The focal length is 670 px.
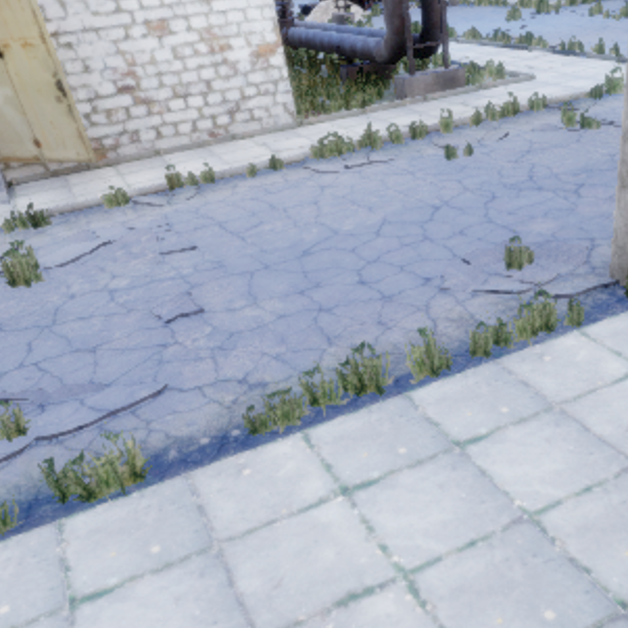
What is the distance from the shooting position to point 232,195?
1300 centimetres

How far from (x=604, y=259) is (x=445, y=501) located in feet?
15.4

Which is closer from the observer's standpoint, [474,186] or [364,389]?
[364,389]

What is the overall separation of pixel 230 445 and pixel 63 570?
162 centimetres

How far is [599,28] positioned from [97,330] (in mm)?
25103

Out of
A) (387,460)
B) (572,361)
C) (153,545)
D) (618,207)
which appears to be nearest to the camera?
(153,545)

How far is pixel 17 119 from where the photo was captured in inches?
602

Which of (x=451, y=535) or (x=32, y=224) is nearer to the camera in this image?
(x=451, y=535)

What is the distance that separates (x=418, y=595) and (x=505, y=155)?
1041 cm

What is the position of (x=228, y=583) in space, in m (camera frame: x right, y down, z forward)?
(-0.57, 1.81, 4.39)

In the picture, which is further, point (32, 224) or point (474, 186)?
point (32, 224)

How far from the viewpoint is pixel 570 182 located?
10.8 m

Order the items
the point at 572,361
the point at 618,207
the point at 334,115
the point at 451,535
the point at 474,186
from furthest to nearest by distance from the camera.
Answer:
the point at 334,115 → the point at 474,186 → the point at 618,207 → the point at 572,361 → the point at 451,535

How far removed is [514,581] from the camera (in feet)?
12.7

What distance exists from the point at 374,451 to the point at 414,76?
1458cm

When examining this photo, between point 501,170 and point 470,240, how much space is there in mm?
3329

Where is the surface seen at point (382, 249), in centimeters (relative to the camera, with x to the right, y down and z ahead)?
(100, -82, 948)

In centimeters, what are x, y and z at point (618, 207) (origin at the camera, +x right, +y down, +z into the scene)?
(329, -113, 709)

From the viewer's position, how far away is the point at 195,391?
6.85 m

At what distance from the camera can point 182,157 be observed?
640 inches

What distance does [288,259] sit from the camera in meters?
9.68

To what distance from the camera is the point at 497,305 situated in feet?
24.2

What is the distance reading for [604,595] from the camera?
11.8 ft
